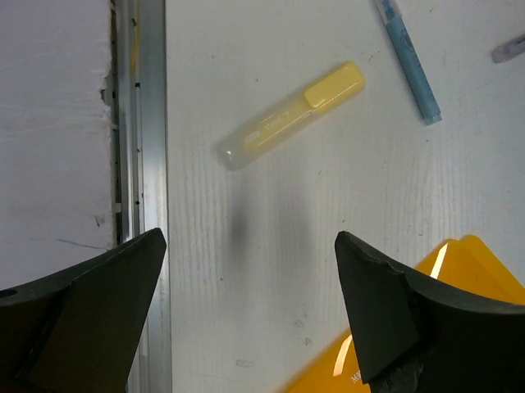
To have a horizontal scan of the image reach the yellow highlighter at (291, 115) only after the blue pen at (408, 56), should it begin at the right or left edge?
right

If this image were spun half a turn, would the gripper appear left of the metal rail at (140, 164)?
yes

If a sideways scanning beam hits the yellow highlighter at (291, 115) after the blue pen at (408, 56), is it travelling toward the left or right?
left

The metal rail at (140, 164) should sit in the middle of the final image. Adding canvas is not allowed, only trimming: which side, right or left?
right

